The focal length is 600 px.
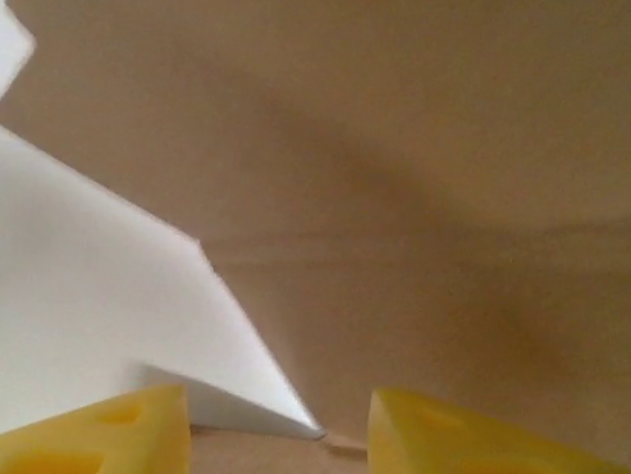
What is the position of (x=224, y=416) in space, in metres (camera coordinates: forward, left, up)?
(0.134, 0.021, -0.041)

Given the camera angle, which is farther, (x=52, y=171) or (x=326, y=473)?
(x=326, y=473)

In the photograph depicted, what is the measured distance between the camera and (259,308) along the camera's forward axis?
0.126 m

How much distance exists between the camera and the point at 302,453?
0.145m

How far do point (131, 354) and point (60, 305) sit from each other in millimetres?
18

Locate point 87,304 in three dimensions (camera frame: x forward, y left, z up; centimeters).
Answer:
(11.7, 4.6, -1.3)

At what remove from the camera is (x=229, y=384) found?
0.442 ft

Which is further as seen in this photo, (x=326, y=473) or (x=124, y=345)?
(x=326, y=473)

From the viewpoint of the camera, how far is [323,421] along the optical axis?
0.139m

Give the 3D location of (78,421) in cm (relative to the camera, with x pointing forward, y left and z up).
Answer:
(7.5, 3.1, -2.4)

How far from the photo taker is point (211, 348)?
0.133m

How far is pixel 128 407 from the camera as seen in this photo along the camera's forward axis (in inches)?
3.16

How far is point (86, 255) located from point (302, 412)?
6.5 centimetres

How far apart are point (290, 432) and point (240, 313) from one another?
0.106 feet

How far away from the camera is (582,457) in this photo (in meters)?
0.072

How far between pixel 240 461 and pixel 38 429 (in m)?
0.070

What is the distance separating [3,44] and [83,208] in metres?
0.034

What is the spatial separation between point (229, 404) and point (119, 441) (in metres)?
0.065

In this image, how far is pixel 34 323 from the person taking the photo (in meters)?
0.111

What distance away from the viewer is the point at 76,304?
116 millimetres

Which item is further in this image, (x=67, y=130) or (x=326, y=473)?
(x=326, y=473)
